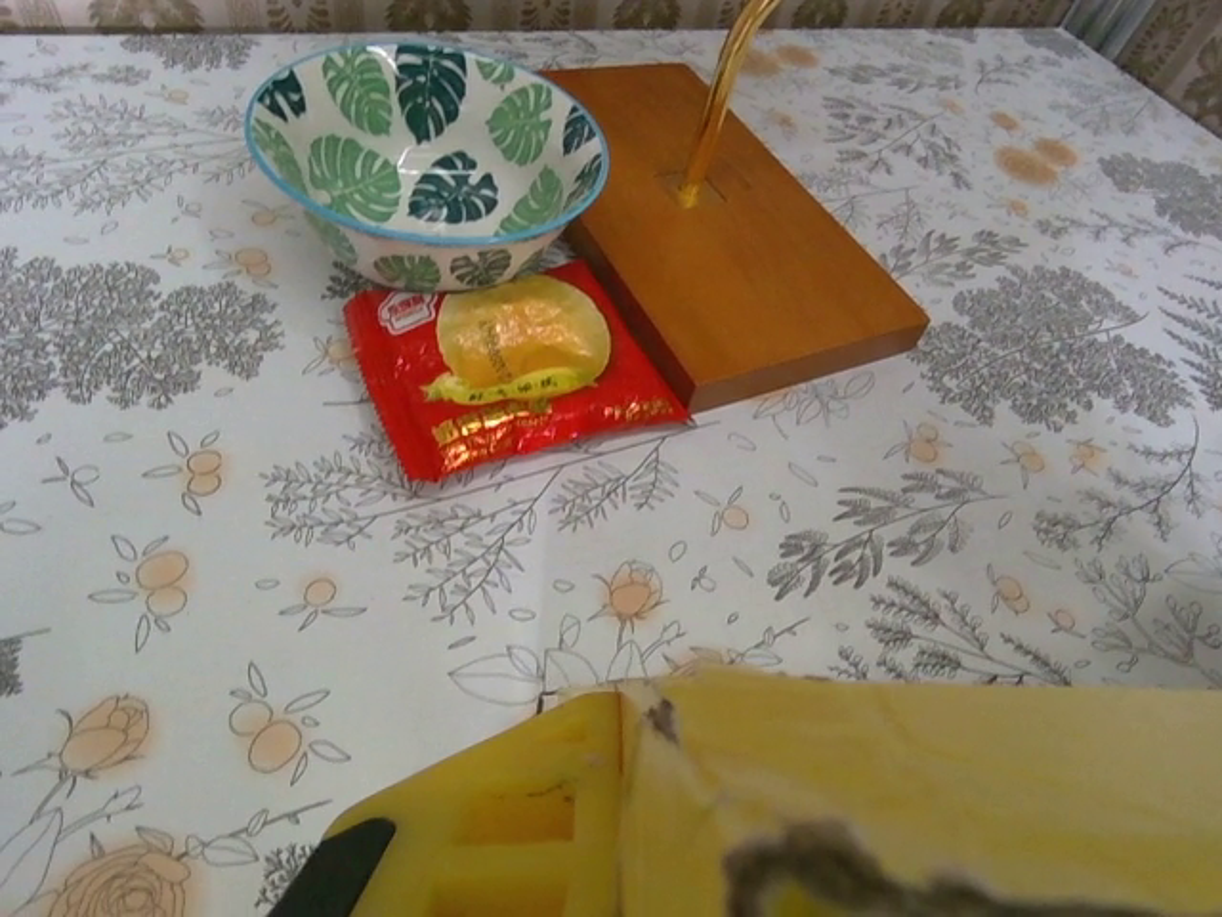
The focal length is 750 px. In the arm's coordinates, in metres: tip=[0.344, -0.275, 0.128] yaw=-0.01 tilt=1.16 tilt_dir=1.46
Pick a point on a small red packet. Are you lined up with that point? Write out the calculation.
Small red packet: at (527, 363)
Where the gripper would land if lowered straight down: (538, 891)
Offset right in the image ≈ -0.016 m
Offset up in the image ≈ 0.156 m
Image right, in the arm's axes = (cos(yaw), sin(yaw)) = (cos(-0.01), sin(-0.01)) = (1.000, -0.010)
Image up, in the arm's axes = (-sin(yaw), cos(yaw)) = (0.010, 1.000)
Move = offset right * image right + offset up * image up = -0.016 * (1.000, -0.010) + 0.156 * (0.010, 1.000) = (-0.014, 0.156) m
Goal = tip + move = (0.344, -0.275) + (-0.014, 0.156) = (0.330, -0.119) m
Length of the move = sqrt((-0.014)^2 + 0.156^2) = 0.157 m
Lined up (within 0.02 m)? 0.157 >= 0.02, so no
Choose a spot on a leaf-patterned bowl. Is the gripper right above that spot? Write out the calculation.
Leaf-patterned bowl: at (440, 163)
Where the gripper would land if lowered straight down: (538, 891)
Offset right in the image ≈ -0.061 m
Offset up in the image ≈ 0.260 m
Image right, in the arm's axes = (cos(yaw), sin(yaw)) = (cos(-0.01), sin(-0.01)) = (1.000, -0.010)
Image up, in the arm's axes = (-sin(yaw), cos(yaw)) = (0.010, 1.000)
Move = offset right * image right + offset up * image up = -0.061 * (1.000, -0.010) + 0.260 * (0.010, 1.000) = (-0.058, 0.261) m
Goal = tip + move = (0.344, -0.275) + (-0.058, 0.261) = (0.286, -0.014) m
Length of the move = sqrt((-0.058)^2 + 0.261^2) = 0.267 m
Lined up (within 0.02 m)? 0.267 >= 0.02, so no
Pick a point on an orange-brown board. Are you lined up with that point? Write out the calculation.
Orange-brown board: at (745, 291)
Where the gripper would land if lowered straight down: (538, 891)
Offset right in the image ≈ 0.068 m
Offset up in the image ≈ 0.208 m
Image right, in the arm's axes = (cos(yaw), sin(yaw)) = (cos(-0.01), sin(-0.01)) = (1.000, -0.010)
Image up, in the arm's axes = (-sin(yaw), cos(yaw)) = (0.010, 1.000)
Move = offset right * image right + offset up * image up = 0.068 * (1.000, -0.010) + 0.208 * (0.010, 1.000) = (0.070, 0.207) m
Goal = tip + move = (0.344, -0.275) + (0.070, 0.207) = (0.414, -0.068) m
Length of the move = sqrt(0.070^2 + 0.207^2) = 0.219 m
Lined up (within 0.02 m)? 0.219 >= 0.02, so no
